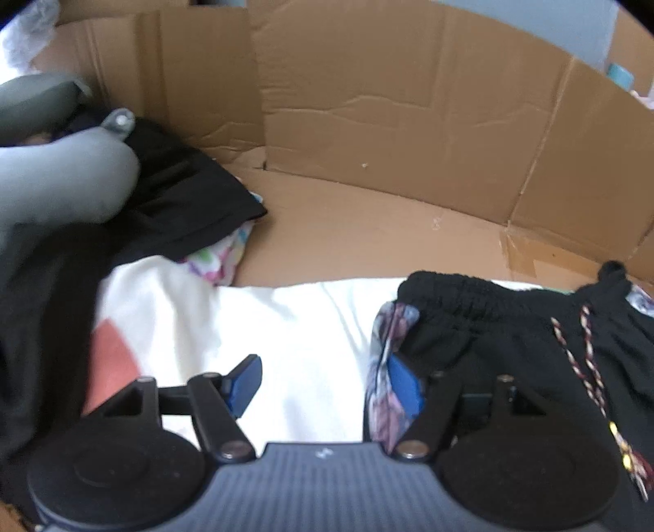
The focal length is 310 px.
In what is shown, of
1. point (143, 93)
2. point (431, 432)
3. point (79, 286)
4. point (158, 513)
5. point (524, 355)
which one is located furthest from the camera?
point (143, 93)

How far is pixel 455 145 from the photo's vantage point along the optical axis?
26.0 centimetres

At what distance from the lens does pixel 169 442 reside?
57 mm

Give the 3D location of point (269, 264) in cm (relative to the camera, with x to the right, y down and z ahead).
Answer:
(-5.3, -2.1, 28.2)

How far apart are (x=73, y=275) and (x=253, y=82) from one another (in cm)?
25.4

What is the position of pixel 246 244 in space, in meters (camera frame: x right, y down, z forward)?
(-0.079, -0.042, 0.296)

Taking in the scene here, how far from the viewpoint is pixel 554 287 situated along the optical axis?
0.259 m

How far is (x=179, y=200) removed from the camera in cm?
25.0

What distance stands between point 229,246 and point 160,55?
23.2 cm

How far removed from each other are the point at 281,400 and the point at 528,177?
0.312m

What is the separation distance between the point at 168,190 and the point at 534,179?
0.370 m

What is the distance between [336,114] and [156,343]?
0.267m

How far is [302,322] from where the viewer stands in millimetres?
215

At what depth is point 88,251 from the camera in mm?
162

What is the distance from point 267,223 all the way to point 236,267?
0.065 metres

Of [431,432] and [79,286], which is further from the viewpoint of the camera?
[79,286]

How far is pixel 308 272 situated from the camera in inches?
10.91

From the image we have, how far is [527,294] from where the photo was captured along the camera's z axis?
0.194 metres

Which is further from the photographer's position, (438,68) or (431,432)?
(438,68)

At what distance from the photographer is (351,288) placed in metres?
0.237

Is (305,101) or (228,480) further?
(305,101)

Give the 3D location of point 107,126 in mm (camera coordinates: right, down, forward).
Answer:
(-226, -166, 222)

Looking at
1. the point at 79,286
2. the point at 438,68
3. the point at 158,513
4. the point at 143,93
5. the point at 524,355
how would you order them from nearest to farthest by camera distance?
the point at 158,513
the point at 79,286
the point at 524,355
the point at 438,68
the point at 143,93
